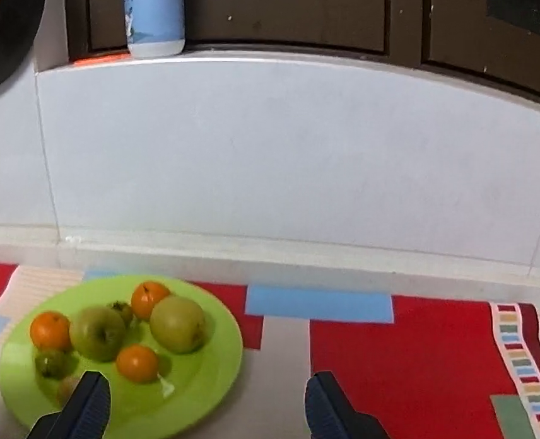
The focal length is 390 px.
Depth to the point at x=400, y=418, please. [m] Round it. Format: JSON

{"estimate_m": 0.27}

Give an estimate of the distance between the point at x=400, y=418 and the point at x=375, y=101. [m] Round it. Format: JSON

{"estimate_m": 0.28}

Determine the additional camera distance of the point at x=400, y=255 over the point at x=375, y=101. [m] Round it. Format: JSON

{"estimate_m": 0.06}

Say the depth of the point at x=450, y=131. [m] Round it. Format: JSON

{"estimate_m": 0.36}

